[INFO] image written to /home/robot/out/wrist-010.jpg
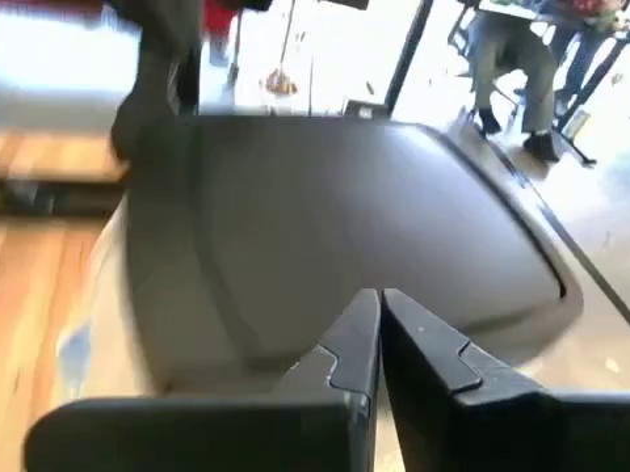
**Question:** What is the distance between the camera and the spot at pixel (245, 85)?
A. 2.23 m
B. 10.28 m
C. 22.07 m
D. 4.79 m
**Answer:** A

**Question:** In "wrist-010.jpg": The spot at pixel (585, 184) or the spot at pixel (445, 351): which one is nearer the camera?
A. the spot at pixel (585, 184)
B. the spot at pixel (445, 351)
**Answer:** B

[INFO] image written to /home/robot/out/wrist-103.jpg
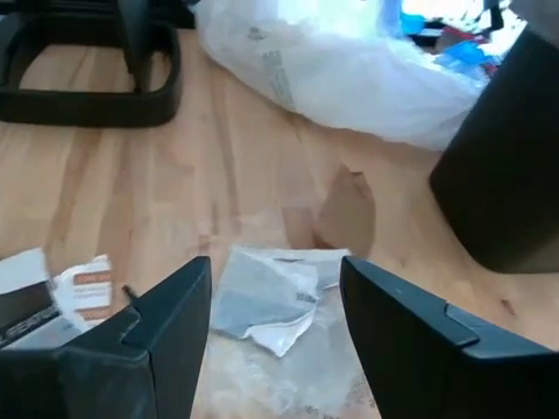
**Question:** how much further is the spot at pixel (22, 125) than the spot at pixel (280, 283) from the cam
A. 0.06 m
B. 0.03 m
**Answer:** A

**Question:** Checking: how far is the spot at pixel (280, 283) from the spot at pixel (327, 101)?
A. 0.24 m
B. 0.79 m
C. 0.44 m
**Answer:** A

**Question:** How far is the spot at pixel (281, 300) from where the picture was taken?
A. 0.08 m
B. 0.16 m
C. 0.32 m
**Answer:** C

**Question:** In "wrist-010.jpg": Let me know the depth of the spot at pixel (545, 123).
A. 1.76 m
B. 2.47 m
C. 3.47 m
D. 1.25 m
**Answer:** B

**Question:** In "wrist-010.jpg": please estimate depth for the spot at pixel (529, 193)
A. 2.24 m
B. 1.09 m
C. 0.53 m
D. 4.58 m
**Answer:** A

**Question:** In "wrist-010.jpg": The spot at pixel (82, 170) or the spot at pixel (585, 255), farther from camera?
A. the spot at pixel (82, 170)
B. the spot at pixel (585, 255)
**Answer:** B

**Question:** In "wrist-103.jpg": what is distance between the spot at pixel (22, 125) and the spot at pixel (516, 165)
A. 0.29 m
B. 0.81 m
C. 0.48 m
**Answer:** C

